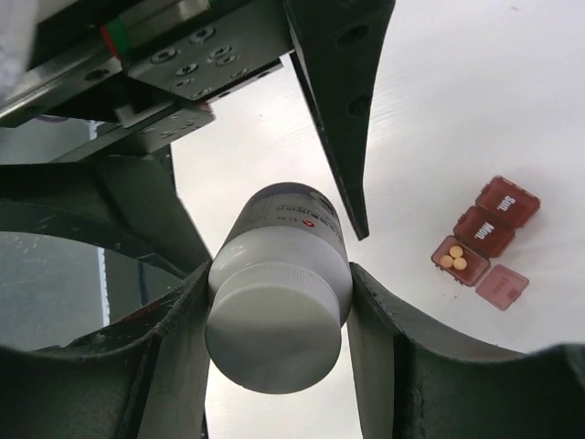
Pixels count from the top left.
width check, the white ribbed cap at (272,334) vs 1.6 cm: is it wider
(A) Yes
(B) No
(A) Yes
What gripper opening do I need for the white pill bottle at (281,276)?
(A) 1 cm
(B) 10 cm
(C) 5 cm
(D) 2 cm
(C) 5 cm
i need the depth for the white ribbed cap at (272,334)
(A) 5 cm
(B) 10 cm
(B) 10 cm
